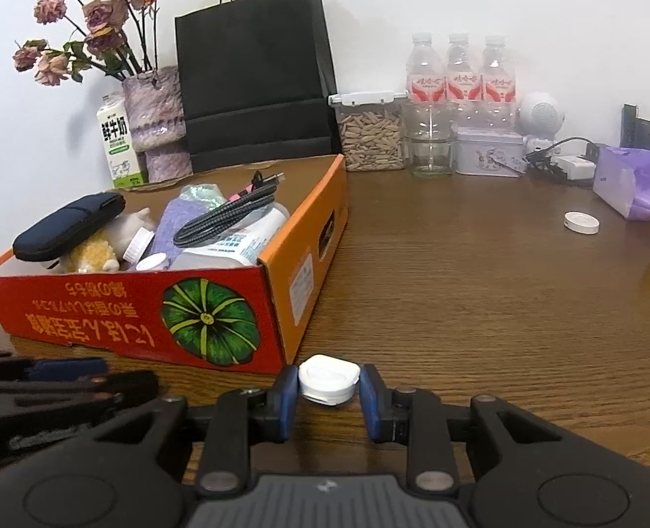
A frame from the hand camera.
lens-to-spot at column 333, row 380 distance: 137mm.
the spot at column 52, row 125 z-depth: 768mm.
viewer distance to the spot at column 270, row 422: 89mm.
the spot at column 363, row 247 distance from lens: 335mm.
